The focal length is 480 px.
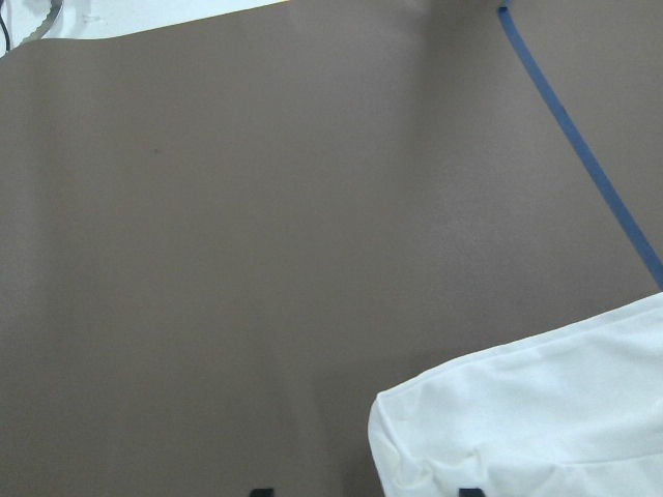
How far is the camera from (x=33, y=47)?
368mm

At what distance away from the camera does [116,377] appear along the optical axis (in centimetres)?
26.8

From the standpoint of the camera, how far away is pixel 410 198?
0.312 metres

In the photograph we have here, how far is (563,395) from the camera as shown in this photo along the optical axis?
25.6cm

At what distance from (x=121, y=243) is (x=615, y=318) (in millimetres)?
297

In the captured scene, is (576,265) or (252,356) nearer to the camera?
(252,356)

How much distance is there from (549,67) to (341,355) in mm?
264

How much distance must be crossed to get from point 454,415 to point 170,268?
0.183 metres

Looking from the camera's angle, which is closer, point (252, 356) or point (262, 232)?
point (252, 356)

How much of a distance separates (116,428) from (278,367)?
0.091 meters

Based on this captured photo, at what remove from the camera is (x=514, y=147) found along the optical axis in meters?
0.328

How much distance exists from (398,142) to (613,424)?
0.685 feet

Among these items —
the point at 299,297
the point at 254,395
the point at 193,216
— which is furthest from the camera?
the point at 193,216

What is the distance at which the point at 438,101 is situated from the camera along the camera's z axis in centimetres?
34.5

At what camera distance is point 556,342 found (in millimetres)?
269

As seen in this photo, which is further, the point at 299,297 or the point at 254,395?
the point at 299,297

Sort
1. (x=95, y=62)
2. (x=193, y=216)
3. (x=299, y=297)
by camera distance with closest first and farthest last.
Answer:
(x=299, y=297)
(x=193, y=216)
(x=95, y=62)

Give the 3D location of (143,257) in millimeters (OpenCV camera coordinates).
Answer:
(-116, 4, 297)

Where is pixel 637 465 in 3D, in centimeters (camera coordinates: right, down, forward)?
(15.2, 10.7, 23.8)

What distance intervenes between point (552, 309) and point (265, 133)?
0.712ft

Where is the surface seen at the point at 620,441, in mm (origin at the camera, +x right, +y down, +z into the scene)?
(145, 96, 241)

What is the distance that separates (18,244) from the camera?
0.303 meters

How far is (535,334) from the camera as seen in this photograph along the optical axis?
0.901ft
